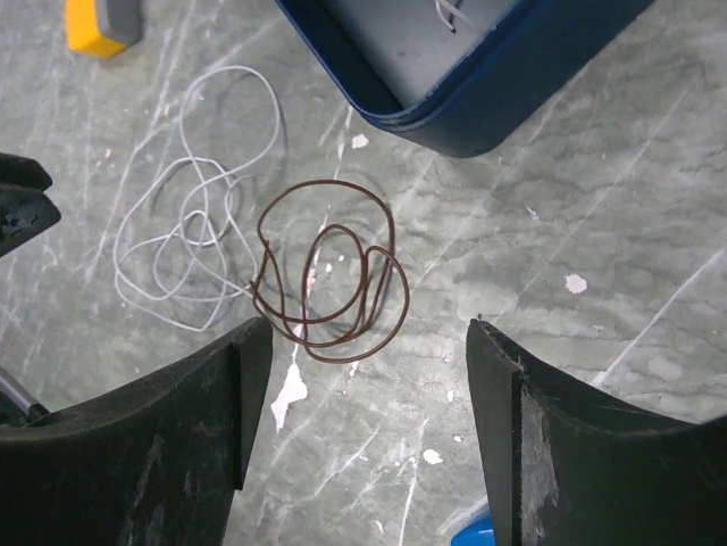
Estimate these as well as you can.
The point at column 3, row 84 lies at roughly 42.1 centimeters from the camera.
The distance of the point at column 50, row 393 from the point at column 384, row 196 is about 33.7 centimeters.
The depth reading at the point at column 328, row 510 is 24.2 centimeters.
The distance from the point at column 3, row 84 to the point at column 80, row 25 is 16.5 centimeters.
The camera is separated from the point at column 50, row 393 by 39.7 centimeters.
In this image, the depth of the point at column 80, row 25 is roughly 31.1 centimeters.
